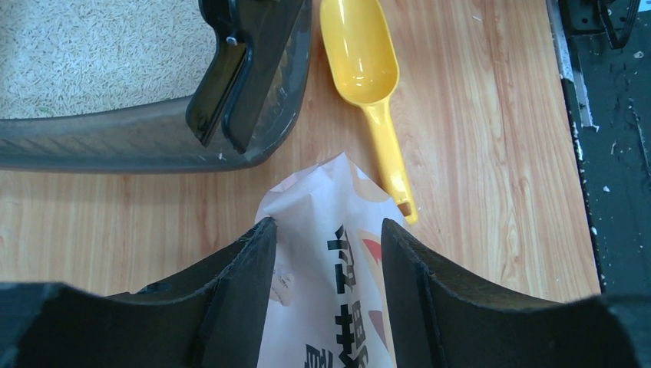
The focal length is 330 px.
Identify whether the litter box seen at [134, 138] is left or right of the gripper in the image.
In this image, the litter box seen at [134, 138] sits on the gripper's left.
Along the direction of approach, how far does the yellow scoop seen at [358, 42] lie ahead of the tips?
To be level with the yellow scoop seen at [358, 42], the gripper must still advance 0.215 metres.
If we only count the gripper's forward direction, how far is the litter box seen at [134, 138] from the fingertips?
Only counting the approach direction, the litter box seen at [134, 138] is forward of the fingertip plane by 0.094 metres.
